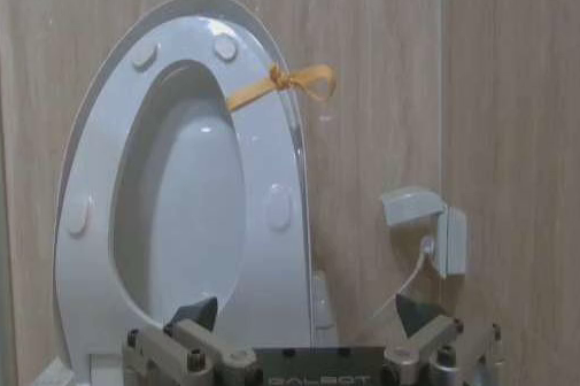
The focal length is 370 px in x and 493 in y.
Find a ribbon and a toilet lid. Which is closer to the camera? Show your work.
Ribbon: at (304, 78), depth ≈ 53.9 cm
Toilet lid: at (182, 193), depth ≈ 60.9 cm
Depths: 53.9 < 60.9
Closer to the camera: ribbon
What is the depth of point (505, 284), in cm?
53.4
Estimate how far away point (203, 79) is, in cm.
59.5
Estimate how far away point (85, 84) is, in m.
0.866
